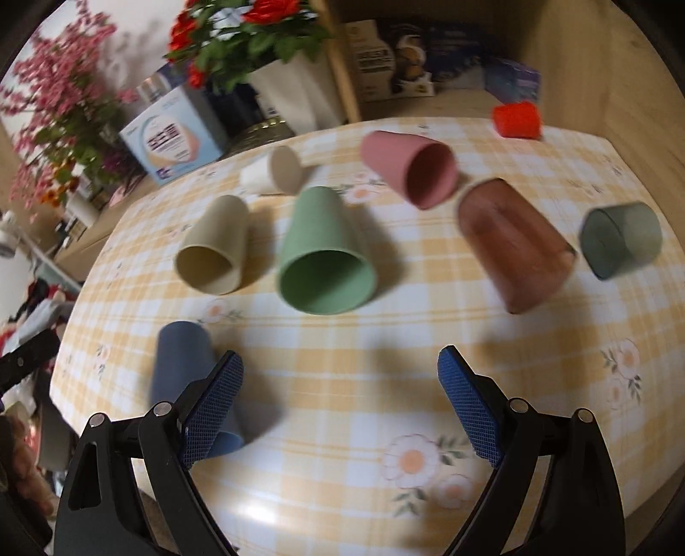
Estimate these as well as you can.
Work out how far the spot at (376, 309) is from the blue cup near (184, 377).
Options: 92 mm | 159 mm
159 mm
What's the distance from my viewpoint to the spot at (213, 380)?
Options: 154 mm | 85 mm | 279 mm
85 mm
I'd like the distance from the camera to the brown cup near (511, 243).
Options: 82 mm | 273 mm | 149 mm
149 mm
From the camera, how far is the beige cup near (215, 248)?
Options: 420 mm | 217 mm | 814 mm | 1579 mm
217 mm
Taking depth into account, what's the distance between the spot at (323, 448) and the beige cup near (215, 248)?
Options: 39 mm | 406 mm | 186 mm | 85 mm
186 mm
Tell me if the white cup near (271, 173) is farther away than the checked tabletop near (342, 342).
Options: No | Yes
Yes
